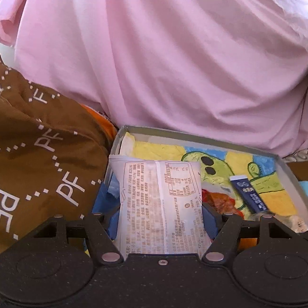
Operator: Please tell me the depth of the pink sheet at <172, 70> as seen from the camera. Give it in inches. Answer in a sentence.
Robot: From the lens, the pink sheet at <172, 70> is about 11.8 inches away.
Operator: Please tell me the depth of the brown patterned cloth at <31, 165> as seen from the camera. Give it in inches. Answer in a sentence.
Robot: From the lens, the brown patterned cloth at <31, 165> is about 5.6 inches away.
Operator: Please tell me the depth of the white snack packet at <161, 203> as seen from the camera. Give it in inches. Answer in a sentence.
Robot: From the lens, the white snack packet at <161, 203> is about 5.3 inches away.
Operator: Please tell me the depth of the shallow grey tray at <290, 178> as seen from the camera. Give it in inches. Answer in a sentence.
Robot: From the lens, the shallow grey tray at <290, 178> is about 11.4 inches away.
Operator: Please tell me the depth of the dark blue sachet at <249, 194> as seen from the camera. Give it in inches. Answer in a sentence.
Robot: From the lens, the dark blue sachet at <249, 194> is about 10.0 inches away.
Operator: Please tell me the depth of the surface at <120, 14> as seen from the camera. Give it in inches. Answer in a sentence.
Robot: From the lens, the surface at <120, 14> is about 9.8 inches away.
